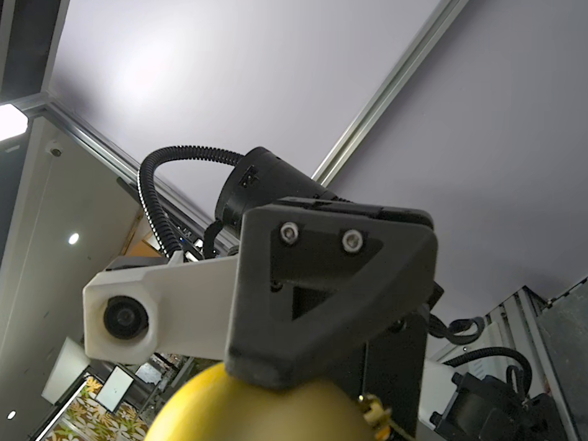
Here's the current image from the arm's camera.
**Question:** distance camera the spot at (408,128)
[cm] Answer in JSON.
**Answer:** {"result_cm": 66.0}

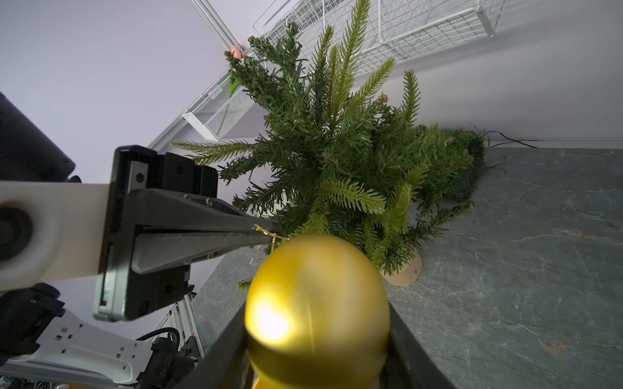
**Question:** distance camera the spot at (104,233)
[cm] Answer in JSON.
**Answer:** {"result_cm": 11.8}

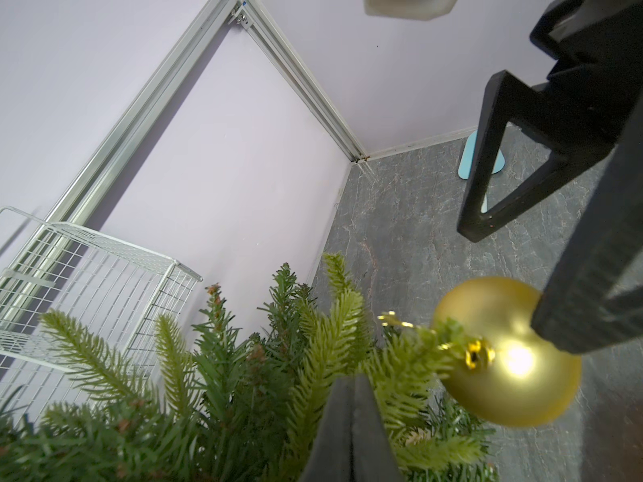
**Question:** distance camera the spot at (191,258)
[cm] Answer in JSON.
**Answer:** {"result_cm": 46.6}

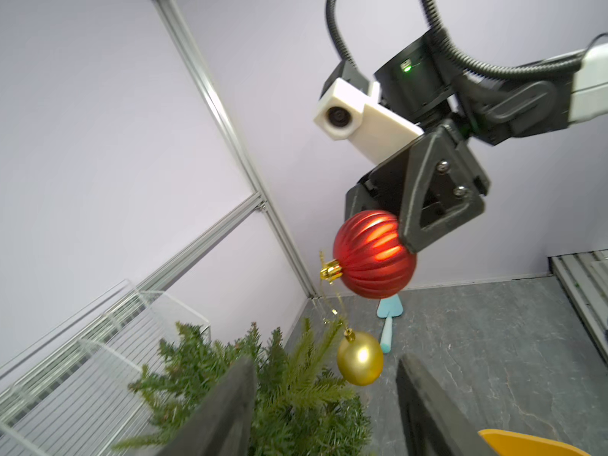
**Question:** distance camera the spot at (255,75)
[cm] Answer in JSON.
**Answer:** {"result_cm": 71.0}

